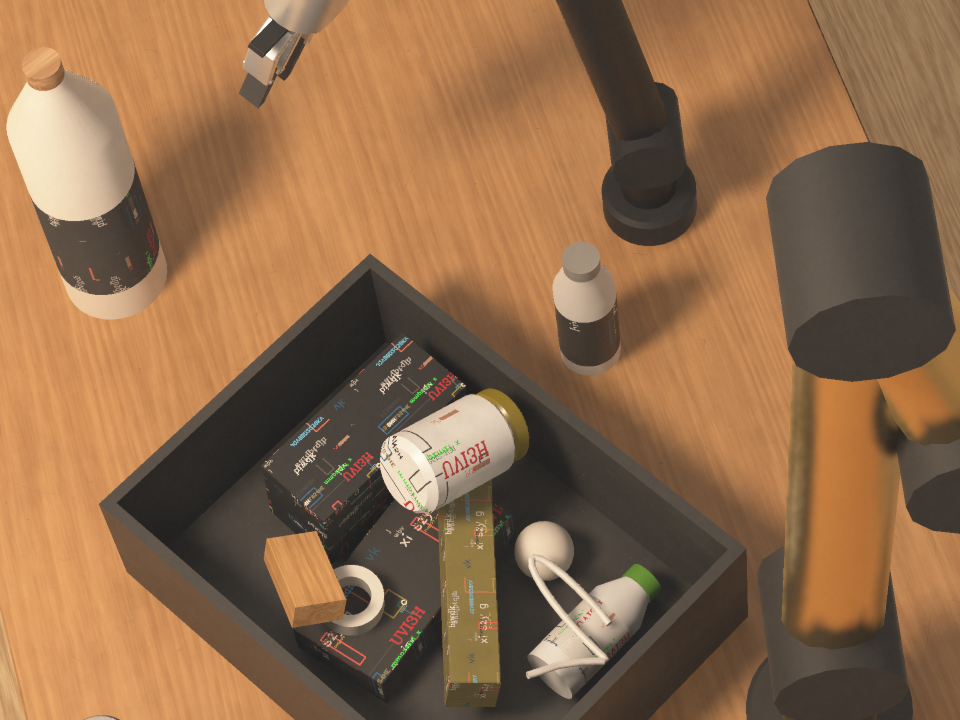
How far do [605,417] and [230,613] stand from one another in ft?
1.241

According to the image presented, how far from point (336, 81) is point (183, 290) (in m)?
0.243

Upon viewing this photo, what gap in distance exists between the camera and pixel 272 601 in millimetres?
2479

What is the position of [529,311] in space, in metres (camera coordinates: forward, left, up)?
(2.597, -0.041, 0.040)

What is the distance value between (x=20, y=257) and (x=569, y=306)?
505mm

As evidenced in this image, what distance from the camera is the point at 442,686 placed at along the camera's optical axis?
2430mm

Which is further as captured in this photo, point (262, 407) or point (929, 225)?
point (262, 407)

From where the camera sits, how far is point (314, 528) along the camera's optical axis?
2448 mm

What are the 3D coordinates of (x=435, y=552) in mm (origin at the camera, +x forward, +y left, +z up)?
(2447, 35, -151)

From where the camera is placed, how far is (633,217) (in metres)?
2.593

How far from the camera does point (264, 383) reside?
8.105 ft

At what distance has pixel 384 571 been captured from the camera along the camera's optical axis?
8.012 ft

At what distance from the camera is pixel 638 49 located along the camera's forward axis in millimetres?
2430

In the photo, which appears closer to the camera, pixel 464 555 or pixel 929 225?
pixel 929 225

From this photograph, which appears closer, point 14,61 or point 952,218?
point 14,61

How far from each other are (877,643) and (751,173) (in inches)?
22.87

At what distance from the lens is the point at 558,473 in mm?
2503
